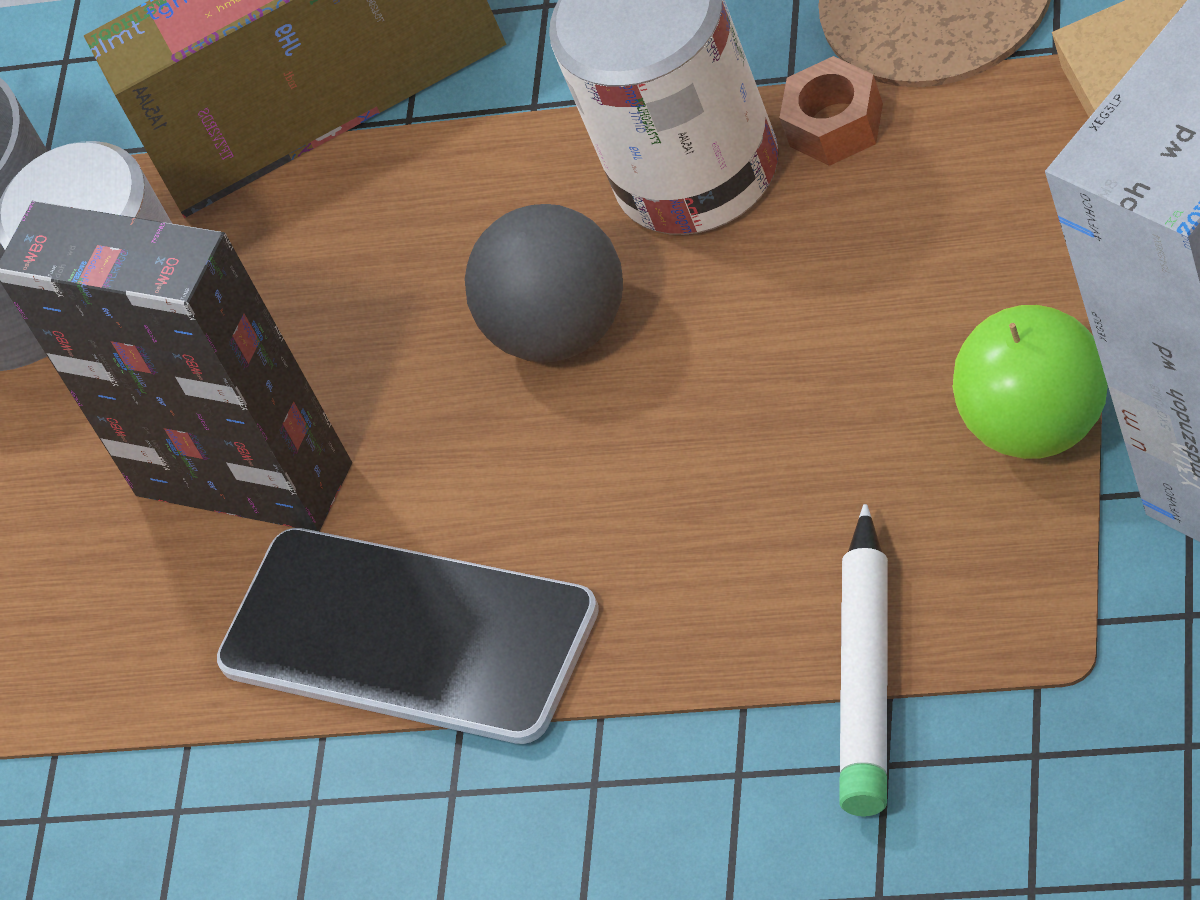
The camera is separated from point 395,8 by 1.86 meters.
By my estimate, the can at pixel 668,108 is 1.74 meters from the camera.
The distance from the camera to the marker at pixel 864,673 comes out to 1.63 meters.
The range from the camera to point 1169,497 is 1.64 meters.
